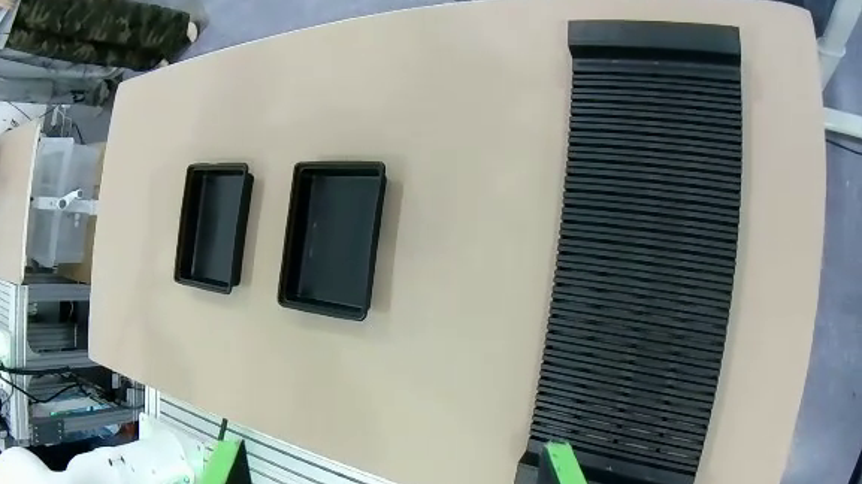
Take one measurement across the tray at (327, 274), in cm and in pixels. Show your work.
Physical size ≈ 19.0 cm
Edges: (322, 314), (341, 163)
Size in the image = √((341 - 322)² + (314 - 163)²) = 152 px
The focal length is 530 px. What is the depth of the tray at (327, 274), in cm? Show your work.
Depth = focal length × physical size / size in the image = 530 × 19.0 / 152 = 66.2 cm
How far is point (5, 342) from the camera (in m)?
1.644
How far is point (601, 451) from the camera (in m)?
0.491
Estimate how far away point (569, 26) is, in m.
0.470
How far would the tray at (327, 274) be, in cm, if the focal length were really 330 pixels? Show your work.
Depth = focal length × physical size / size in the image = 330 × 19.0 / 152 = 41.2 cm
